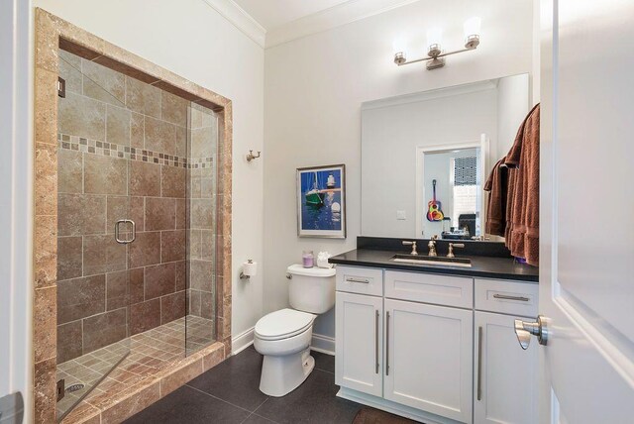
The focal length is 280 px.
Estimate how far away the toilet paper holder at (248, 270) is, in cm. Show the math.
Endpoints: (248, 259), (248, 279)
Physical span: about 17.2 cm
Span in pixels = 279 - 259 = 20 px
Distance = focal length * physical span / span in pixels = 280 * 17.2 / 20 = 240.8 cm
